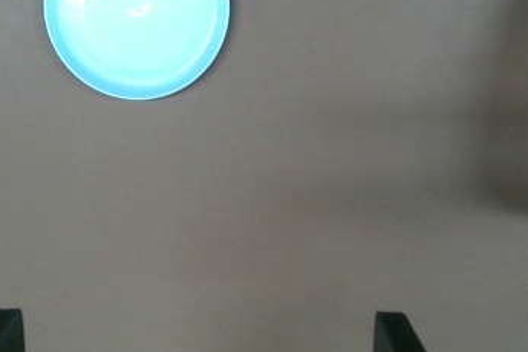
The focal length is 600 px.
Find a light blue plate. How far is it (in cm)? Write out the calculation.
Location: (136, 6)
Edge pixels: (45, 5), (228, 5)
Size in pixels = 228 − 45 = 183 px
Physical size ≈ 18.5 cm
Distance from the camera = focal length × physical size ÷ size in pixels = 600 × 18.5 ÷ 183 = 60.7 cm
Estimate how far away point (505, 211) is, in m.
0.642
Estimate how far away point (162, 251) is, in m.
0.645
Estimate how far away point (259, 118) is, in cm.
62.5
